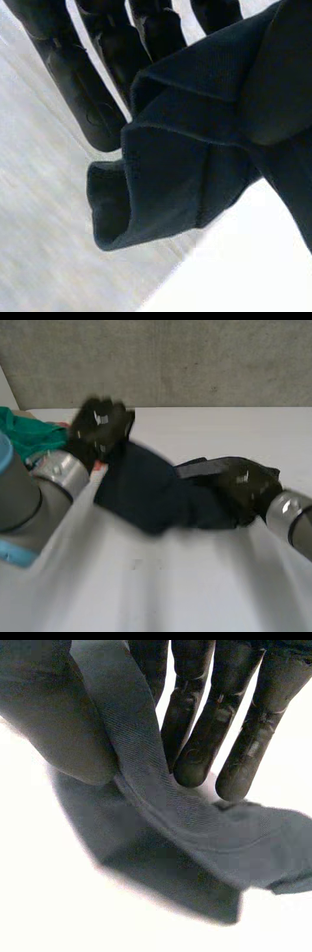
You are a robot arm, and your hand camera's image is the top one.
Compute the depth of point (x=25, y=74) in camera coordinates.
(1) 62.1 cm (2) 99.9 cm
(1) 62.1 cm
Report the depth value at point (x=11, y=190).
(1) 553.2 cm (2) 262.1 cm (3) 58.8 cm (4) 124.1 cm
(3) 58.8 cm
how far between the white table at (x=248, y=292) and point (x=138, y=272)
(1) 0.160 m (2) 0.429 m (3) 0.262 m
(3) 0.262 m
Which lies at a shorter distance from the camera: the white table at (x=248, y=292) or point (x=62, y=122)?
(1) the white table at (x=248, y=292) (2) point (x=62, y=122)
(1) the white table at (x=248, y=292)
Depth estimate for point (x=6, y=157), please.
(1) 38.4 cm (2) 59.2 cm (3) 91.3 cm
(2) 59.2 cm
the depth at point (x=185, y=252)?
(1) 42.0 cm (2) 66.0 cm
(2) 66.0 cm
